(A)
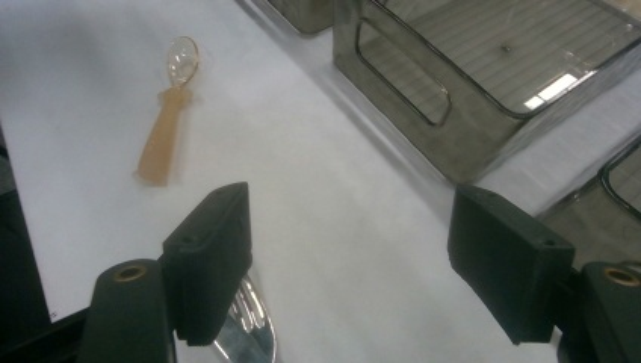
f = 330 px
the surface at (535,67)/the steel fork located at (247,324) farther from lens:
The surface at (535,67).
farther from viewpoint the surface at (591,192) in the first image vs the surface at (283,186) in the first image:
The surface at (283,186) in the first image.
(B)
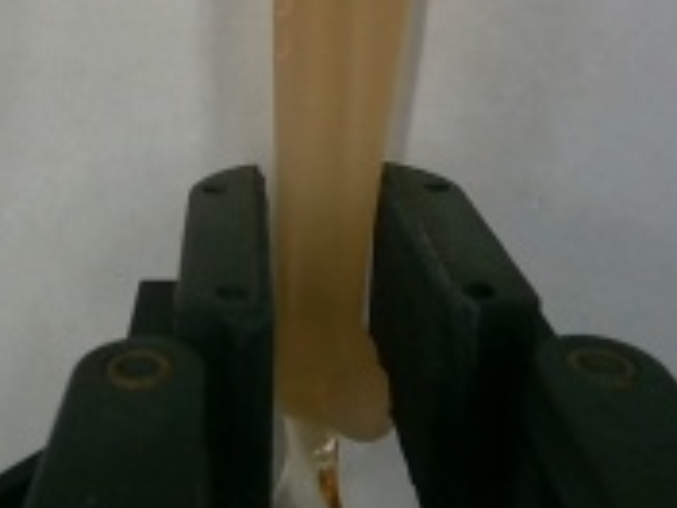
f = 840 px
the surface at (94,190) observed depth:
11.2 cm.
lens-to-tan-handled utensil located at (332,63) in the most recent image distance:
9.5 cm.
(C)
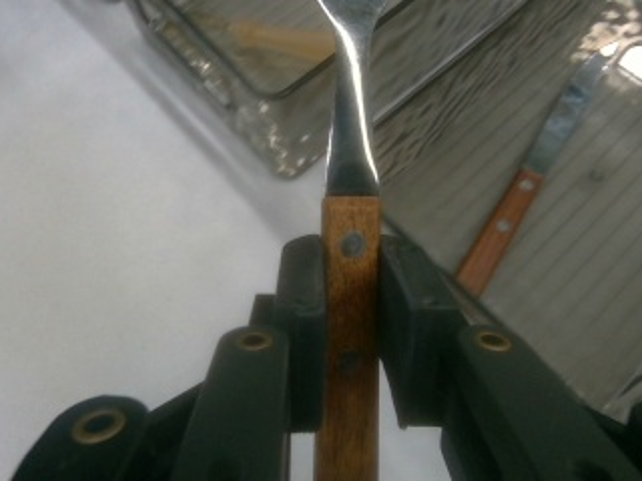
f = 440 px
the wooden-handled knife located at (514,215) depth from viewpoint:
23.0 cm.
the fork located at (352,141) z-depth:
8.5 cm.
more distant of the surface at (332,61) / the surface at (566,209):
The surface at (566,209).
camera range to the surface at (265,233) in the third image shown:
23.6 cm.
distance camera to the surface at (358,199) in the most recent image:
8.3 cm.
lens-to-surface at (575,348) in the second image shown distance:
7.5 cm.
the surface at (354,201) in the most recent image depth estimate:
8.3 cm.
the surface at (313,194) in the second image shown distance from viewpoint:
9.2 cm.
